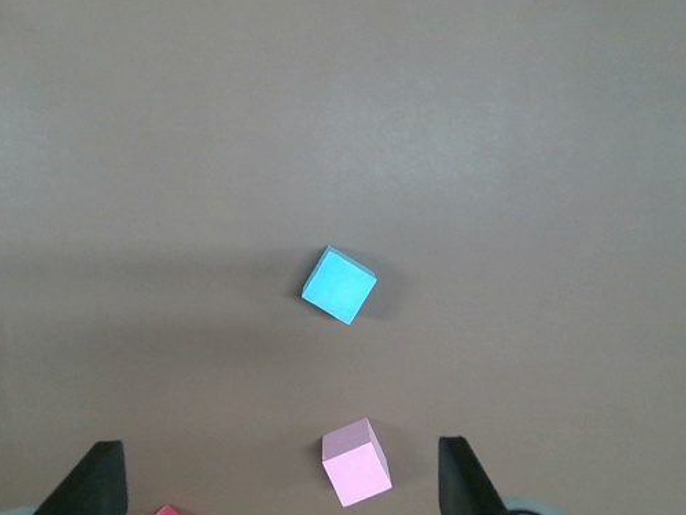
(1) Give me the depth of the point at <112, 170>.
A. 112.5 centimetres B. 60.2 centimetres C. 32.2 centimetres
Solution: B.
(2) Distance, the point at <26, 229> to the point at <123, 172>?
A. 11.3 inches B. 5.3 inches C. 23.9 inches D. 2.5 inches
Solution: B.
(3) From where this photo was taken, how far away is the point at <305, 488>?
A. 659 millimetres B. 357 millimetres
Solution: A.
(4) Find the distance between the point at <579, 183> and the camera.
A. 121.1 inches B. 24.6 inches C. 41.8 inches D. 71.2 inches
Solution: B.
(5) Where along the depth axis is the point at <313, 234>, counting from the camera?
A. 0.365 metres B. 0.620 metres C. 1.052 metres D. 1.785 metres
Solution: B.
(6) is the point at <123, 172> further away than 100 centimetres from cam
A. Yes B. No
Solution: B.
